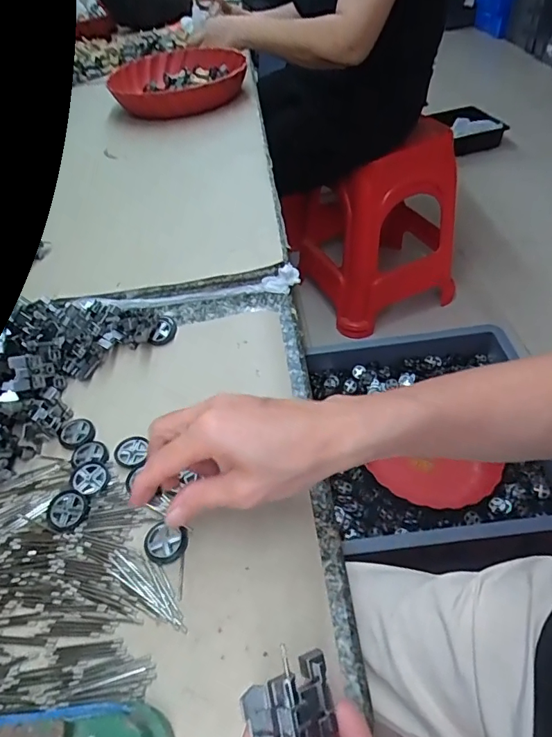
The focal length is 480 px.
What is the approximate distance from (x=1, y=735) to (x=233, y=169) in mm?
671

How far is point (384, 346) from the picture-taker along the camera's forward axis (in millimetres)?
940

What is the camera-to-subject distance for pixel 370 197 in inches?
46.88

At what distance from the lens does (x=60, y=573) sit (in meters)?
0.309

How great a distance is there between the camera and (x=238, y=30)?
0.899m

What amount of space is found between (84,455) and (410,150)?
1.032m

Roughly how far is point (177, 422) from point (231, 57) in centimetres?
81.3

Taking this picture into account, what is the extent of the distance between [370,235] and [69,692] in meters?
1.194

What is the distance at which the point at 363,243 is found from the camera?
1283mm

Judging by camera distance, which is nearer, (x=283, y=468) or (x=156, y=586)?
(x=283, y=468)

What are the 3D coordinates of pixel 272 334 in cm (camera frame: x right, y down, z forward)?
(-0.3, -3.2, 44.3)

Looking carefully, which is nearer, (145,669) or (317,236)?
(145,669)

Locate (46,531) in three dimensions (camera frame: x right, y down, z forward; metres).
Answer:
(-0.158, 0.112, 0.328)

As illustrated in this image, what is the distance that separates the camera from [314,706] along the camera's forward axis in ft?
0.694

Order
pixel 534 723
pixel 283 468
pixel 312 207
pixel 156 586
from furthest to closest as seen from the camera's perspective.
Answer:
pixel 312 207, pixel 534 723, pixel 156 586, pixel 283 468

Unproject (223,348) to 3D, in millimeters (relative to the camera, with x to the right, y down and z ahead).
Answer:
(-48, -19, 436)

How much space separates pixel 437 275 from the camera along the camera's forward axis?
4.458ft

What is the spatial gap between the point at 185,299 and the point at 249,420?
25.0 cm

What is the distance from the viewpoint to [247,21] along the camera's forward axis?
87.6 cm

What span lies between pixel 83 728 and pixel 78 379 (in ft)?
0.887

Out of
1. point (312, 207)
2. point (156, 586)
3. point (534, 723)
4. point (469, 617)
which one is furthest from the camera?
point (312, 207)

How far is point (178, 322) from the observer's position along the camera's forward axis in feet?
1.550

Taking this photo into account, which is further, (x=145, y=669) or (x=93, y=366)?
(x=93, y=366)
